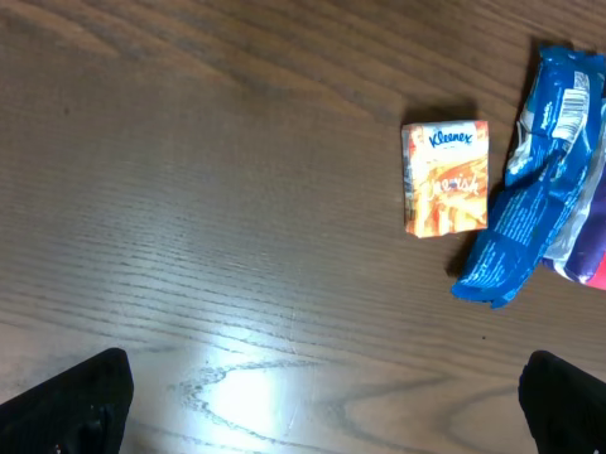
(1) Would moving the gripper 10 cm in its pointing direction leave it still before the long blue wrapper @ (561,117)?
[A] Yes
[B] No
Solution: A
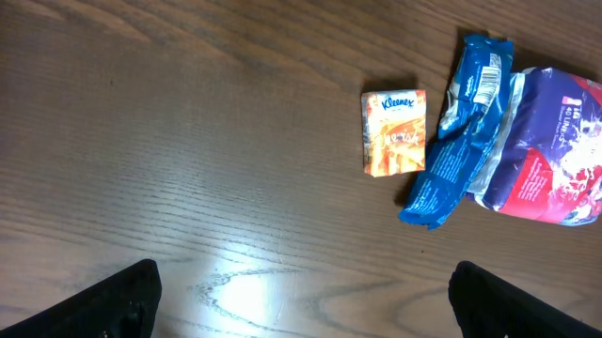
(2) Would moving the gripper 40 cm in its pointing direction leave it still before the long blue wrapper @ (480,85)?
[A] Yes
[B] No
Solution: B
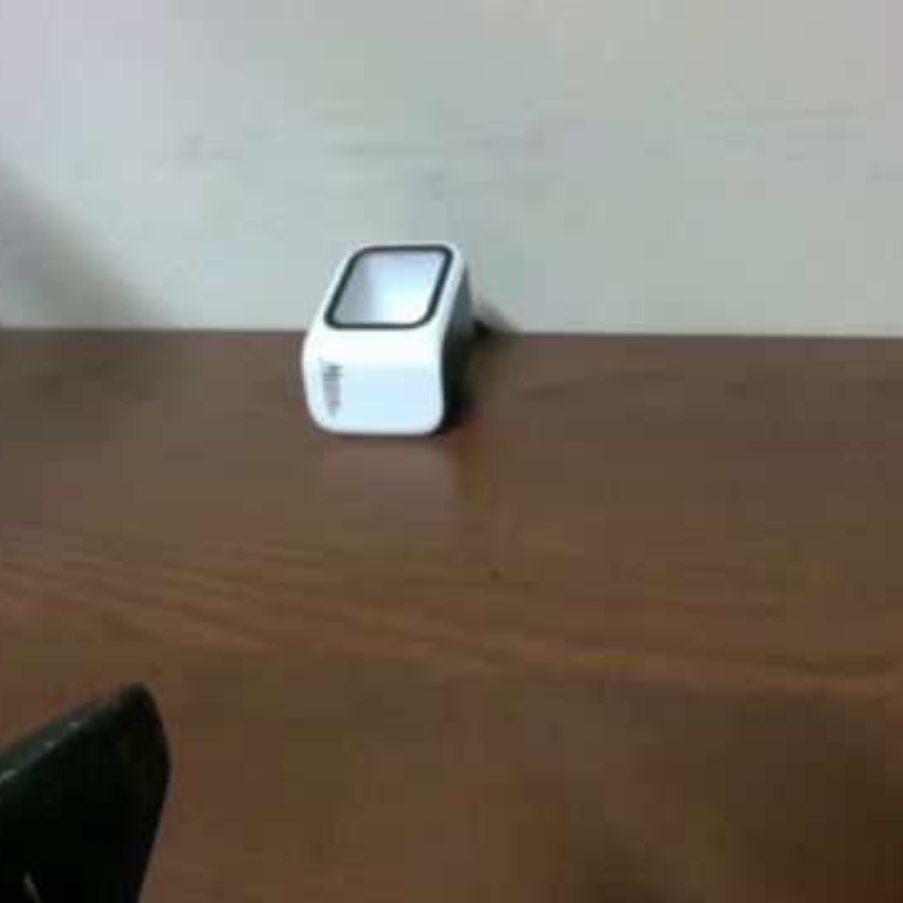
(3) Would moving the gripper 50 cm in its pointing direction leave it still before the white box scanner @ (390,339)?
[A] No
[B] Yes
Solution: A
